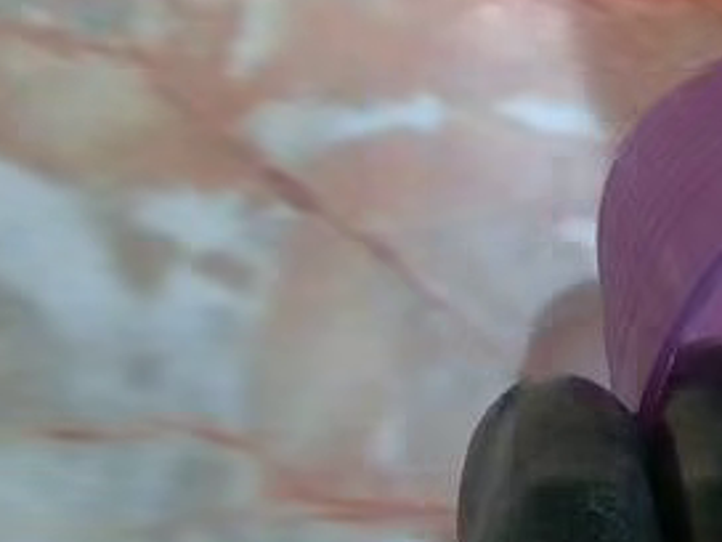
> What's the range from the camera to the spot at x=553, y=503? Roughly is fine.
3 in
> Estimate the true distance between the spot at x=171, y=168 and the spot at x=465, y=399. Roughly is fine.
3 in
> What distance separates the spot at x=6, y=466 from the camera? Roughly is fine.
8 in
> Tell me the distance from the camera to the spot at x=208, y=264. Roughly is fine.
8 in
